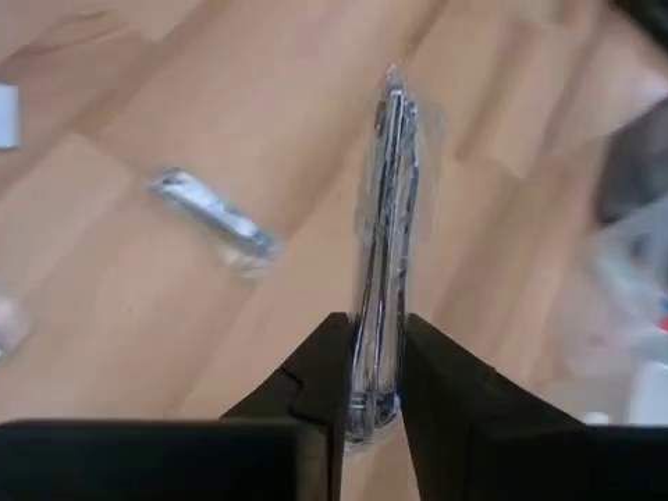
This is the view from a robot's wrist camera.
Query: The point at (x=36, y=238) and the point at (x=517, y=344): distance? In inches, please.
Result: Around 12.1 inches.
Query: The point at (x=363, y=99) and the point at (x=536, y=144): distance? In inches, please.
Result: Around 6.5 inches.
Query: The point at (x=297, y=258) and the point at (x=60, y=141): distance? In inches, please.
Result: Around 5.8 inches.
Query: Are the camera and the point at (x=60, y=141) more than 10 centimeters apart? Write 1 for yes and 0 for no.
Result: 1
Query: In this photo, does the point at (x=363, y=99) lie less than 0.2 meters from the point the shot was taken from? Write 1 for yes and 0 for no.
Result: 0
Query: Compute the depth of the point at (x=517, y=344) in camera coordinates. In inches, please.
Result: Around 12.7 inches.
